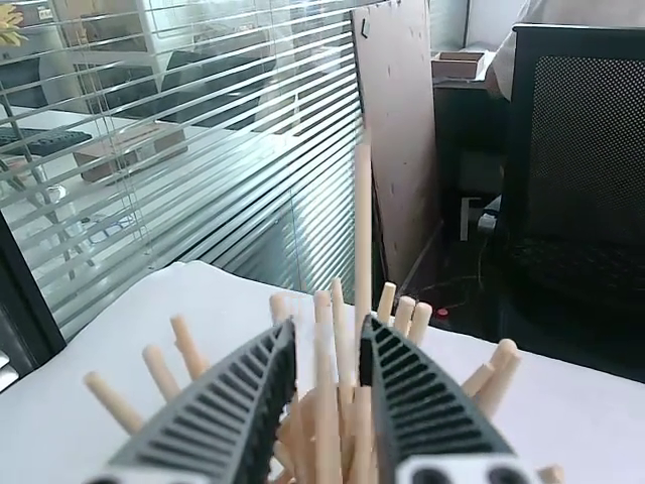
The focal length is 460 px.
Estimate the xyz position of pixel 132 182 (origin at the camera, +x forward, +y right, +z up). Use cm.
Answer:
(53.3, -20.9, 6.4)

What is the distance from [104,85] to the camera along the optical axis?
0.487 meters

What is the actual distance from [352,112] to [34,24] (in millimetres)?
658

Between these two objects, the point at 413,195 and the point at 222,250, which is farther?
the point at 413,195

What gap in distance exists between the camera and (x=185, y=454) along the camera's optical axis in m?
0.081

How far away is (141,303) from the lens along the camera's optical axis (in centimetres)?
47.1

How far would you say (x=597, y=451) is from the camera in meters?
0.321

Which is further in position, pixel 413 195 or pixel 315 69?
pixel 413 195

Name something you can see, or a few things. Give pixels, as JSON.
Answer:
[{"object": "wooden chopstick", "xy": [363, 223]}]

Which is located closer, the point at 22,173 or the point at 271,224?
the point at 22,173

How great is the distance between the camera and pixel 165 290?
19.16 inches

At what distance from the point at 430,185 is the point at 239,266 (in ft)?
2.757

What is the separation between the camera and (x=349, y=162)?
3.256 ft

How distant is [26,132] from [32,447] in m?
0.273

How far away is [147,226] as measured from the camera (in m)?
0.558

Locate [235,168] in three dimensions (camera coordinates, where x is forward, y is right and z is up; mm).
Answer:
(684, -115, 102)

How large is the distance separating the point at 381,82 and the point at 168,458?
1.030 m

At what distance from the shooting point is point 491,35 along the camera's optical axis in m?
1.726
